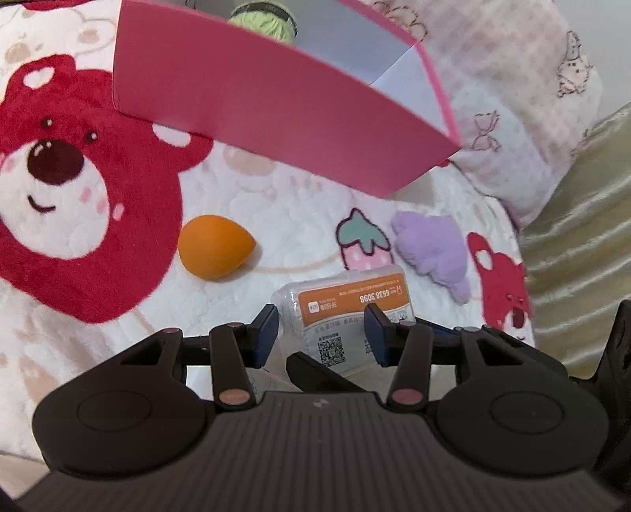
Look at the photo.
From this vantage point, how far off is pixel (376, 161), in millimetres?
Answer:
249mm
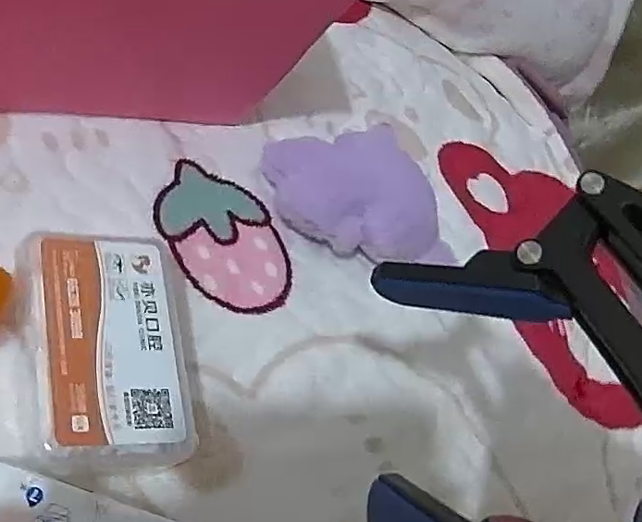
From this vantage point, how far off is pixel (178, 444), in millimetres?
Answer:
233mm
